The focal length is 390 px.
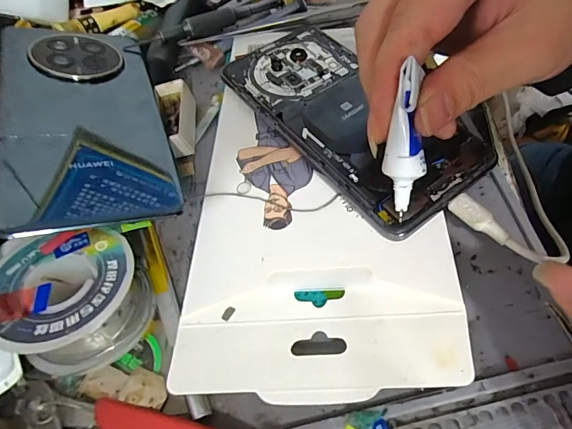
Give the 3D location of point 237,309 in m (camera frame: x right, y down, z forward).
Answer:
(-0.020, 0.041, 0.172)

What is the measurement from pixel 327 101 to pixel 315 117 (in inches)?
0.56

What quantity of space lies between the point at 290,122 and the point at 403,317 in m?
0.118

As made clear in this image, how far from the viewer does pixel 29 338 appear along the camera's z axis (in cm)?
15.0

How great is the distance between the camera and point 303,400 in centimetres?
14.1

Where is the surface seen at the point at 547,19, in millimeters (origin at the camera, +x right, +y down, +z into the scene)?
(101, -75, 136)

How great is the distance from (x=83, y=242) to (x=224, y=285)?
0.060 meters

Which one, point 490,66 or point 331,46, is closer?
point 490,66

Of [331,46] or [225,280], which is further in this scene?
[331,46]

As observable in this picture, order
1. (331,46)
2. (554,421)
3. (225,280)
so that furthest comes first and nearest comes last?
(331,46) > (225,280) > (554,421)

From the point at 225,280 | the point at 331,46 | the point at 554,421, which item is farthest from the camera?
the point at 331,46

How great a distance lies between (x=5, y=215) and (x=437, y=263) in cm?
18.1

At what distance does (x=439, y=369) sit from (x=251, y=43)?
0.237 metres

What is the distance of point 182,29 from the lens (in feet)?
0.881

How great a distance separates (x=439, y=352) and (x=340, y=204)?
0.263 ft

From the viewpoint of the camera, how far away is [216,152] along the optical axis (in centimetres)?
22.6

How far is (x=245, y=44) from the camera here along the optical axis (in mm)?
274

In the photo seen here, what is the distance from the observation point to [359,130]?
199mm

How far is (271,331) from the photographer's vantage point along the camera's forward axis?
163mm

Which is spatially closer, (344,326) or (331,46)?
(344,326)

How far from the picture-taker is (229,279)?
0.179 m

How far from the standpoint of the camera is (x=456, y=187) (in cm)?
17.4

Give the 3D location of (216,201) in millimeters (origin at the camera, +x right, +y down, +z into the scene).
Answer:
(-34, -7, 202)
